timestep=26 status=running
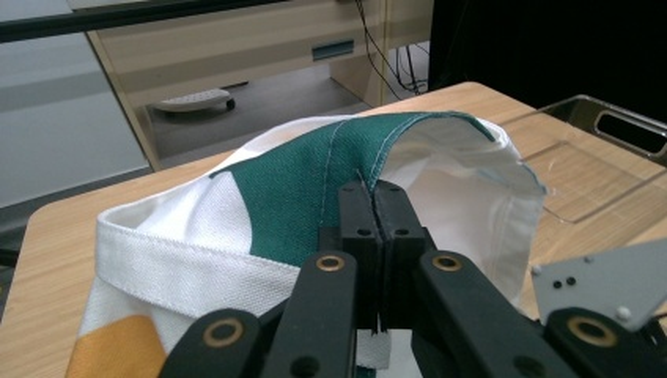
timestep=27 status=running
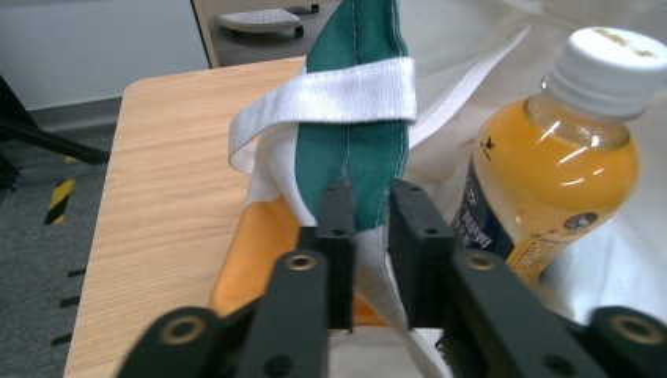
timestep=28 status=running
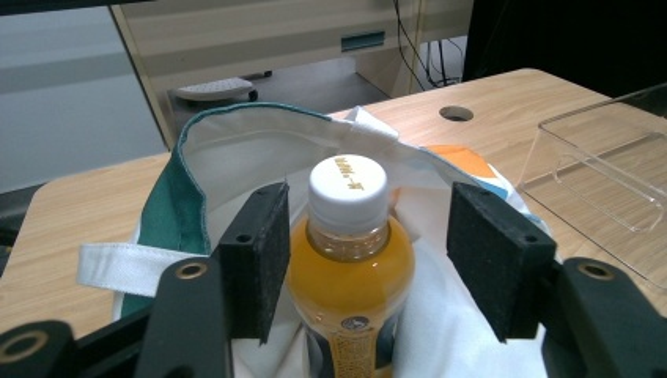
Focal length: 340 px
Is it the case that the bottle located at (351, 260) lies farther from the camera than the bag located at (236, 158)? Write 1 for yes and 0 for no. 0
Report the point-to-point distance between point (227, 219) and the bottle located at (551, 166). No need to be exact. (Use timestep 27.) ~220 millimetres
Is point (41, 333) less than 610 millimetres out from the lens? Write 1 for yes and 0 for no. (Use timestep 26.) 1
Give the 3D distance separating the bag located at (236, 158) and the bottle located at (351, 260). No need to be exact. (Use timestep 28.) ~95 millimetres
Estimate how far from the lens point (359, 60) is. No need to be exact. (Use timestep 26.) ~1902 millimetres
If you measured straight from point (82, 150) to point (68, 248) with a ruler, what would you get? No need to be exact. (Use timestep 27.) ~353 millimetres
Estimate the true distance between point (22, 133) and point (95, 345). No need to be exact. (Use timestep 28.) ~1526 millimetres
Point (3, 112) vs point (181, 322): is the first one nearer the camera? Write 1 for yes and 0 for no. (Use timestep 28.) 0
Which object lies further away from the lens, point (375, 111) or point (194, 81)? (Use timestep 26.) Point (194, 81)
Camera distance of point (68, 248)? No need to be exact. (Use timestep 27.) ~959 millimetres
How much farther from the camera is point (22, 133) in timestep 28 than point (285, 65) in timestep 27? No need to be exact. 728 millimetres
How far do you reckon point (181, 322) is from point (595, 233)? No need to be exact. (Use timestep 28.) ~370 millimetres
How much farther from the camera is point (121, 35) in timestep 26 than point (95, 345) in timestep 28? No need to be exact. 1138 millimetres
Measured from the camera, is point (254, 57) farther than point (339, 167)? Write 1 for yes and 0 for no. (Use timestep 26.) 1
